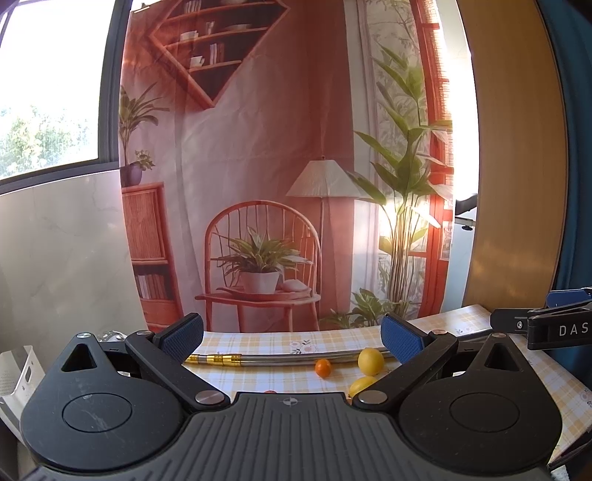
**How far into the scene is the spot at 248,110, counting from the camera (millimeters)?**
Around 813 mm

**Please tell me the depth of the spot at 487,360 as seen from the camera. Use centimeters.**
Around 6.8 cm

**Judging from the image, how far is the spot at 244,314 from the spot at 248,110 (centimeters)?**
Around 72.7 cm

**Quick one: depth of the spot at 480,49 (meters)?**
Around 0.548 m

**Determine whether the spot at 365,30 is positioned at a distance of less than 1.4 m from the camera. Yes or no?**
Yes

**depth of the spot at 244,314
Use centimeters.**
Around 102.1 cm

